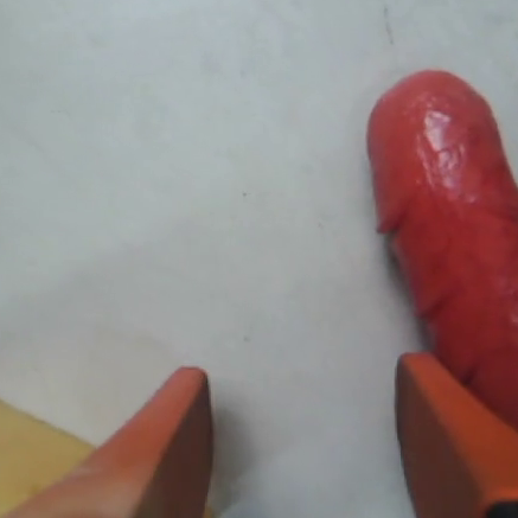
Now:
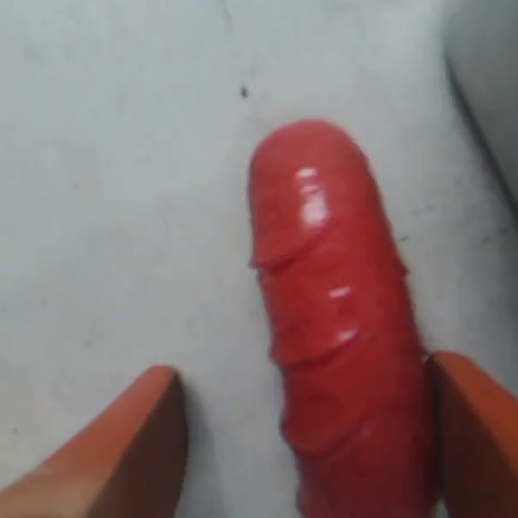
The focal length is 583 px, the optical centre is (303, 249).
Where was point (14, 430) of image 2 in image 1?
hidden
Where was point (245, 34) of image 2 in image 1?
[403, 45]
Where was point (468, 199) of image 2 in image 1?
out of view
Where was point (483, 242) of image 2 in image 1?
out of view
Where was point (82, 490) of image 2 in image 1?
on the gripper
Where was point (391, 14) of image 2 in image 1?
out of view
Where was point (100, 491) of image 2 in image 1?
on the gripper
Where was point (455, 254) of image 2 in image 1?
out of view
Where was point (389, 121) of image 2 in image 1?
out of view
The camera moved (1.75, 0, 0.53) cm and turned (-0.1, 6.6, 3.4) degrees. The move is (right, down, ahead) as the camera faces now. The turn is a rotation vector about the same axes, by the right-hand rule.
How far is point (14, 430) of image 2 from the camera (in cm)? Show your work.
In image 1: hidden, so can't triangulate
Estimated depth ~ 12.8 cm
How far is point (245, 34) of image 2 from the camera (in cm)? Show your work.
In image 1: (403, 45)
Lens distortion: small
Corrected for the turn = (403, 45) rotated by (0.1, -6.6, -3.4) degrees = (323, 43)
Parallax in x = 323 - 245 = 78 px
Pixels from centre = 323 - 303 = 20 px
Depth = (focal length * move right - pixels from centre * move ahead) / parallax = (583 * 1.75 - 20 * 0.53) / 78 = (1020.25 - 10.6) / 78 = 1009.65 / 78 = 12.9 cm
